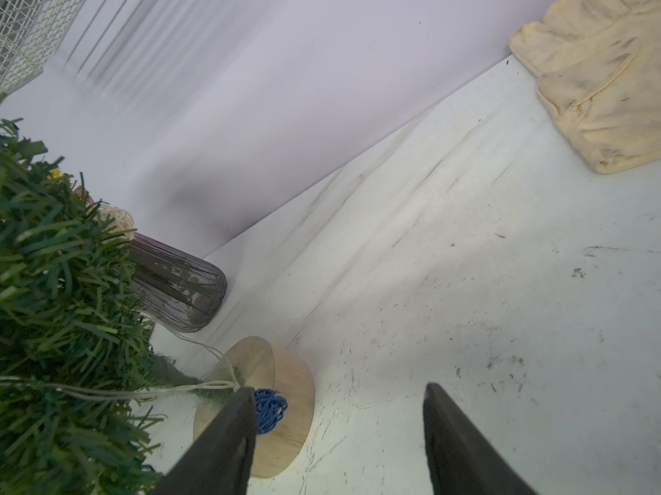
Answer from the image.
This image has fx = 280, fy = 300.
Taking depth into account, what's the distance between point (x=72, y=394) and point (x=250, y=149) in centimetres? approx. 38.0 centimeters
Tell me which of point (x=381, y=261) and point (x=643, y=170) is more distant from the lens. point (x=381, y=261)
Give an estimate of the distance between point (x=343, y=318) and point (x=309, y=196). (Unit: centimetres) approx. 22.7 centimeters
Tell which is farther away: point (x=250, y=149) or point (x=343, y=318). point (x=250, y=149)
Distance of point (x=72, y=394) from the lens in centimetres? approx. 13.4 centimeters
